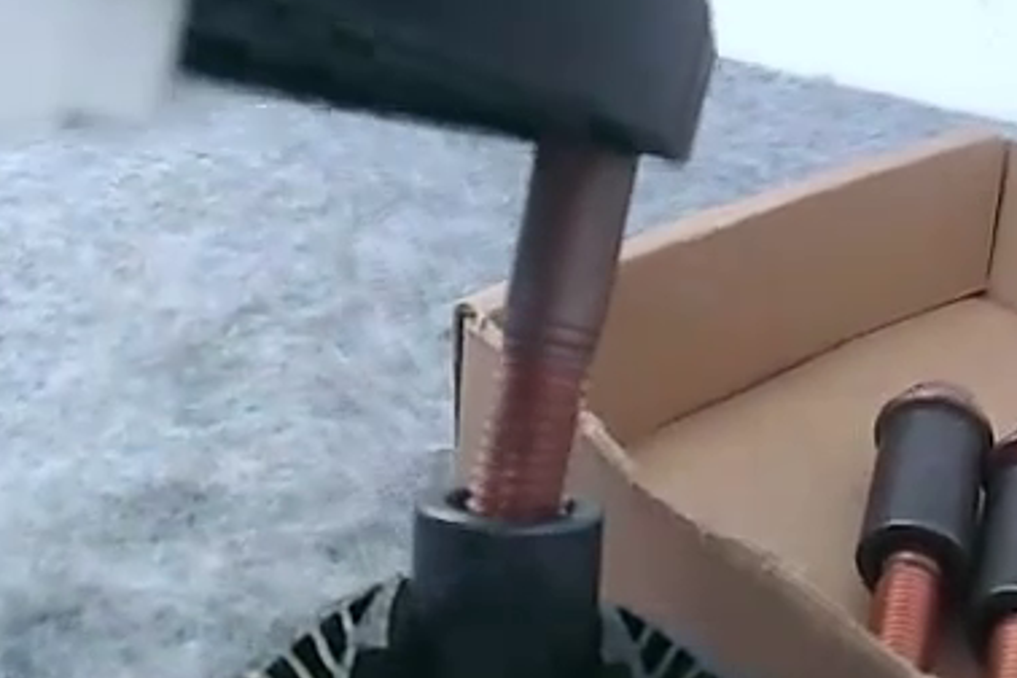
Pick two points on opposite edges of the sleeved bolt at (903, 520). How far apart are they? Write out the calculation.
Real size ≈ 1.7 cm
Opposite edges: (864, 514), (976, 533)
Apparent size = √((976 − 864)² + (533 − 514)²) = 114 px
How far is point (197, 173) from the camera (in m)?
0.34
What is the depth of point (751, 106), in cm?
41.4
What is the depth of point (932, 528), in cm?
19.1
